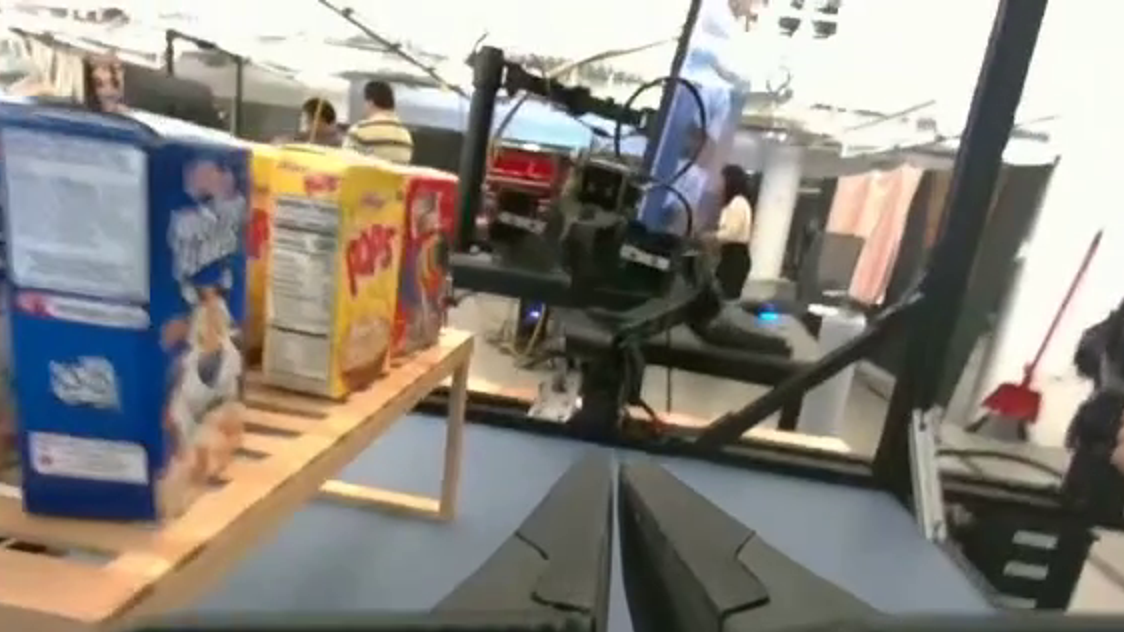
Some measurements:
[request] Compute the real length of the blue cereal box at (x=125, y=187).
[reply] about 0.118 m
[request] Pick the nearer of the yellow cereal box at (x=339, y=189) and the blue cereal box at (x=125, y=187).
[reply] the blue cereal box
[request] How long does the yellow cereal box at (x=339, y=189) measure from end to end?
[reply] about 0.120 m
